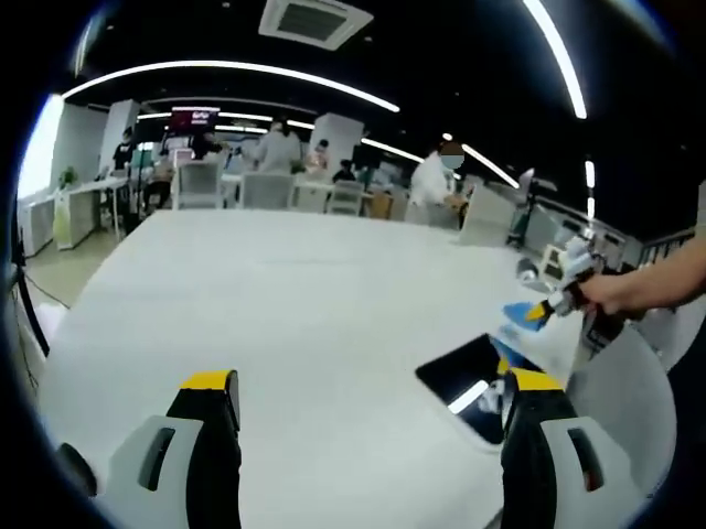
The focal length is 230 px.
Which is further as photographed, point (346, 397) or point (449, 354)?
point (449, 354)

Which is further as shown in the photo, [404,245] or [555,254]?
[555,254]

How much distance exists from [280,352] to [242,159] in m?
4.878

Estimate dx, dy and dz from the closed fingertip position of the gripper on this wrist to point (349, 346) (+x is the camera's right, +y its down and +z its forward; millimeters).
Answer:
(-20, 63, 198)

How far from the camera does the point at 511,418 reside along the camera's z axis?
0.221 ft

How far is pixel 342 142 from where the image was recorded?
14.863ft

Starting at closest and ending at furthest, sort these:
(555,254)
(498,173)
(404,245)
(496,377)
(496,377)
(404,245)
(555,254)
(498,173)

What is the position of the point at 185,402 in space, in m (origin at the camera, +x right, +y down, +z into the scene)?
(-0.071, 0.054, 0.060)

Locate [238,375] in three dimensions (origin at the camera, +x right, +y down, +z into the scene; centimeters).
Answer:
(-14.6, 12.5, 22.2)

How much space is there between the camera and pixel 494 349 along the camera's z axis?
1.197 feet

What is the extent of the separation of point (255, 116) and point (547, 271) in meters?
5.483

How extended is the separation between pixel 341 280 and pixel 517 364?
40.4cm

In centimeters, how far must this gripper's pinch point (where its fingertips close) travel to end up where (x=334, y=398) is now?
14.8

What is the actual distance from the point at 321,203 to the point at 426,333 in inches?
118.88

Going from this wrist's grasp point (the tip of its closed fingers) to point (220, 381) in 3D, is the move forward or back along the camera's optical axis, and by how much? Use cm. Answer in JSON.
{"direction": "back", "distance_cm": 4.4}

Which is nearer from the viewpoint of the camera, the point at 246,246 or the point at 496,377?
the point at 496,377

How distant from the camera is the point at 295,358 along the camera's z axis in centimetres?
27.4

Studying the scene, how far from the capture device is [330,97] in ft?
13.315

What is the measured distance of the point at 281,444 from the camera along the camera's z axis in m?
0.161

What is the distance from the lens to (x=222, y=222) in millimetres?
740

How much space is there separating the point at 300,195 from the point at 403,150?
325.7 cm

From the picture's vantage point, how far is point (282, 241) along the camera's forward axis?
0.669 metres

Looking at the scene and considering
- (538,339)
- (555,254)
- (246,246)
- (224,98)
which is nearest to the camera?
(538,339)

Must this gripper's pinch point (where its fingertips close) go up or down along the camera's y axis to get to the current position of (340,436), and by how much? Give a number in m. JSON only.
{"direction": "down", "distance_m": 0.117}

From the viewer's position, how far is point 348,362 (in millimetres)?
292

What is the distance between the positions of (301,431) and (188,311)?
25.9cm

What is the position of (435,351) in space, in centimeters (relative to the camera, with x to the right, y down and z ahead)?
(11.2, 13.4, 34.7)
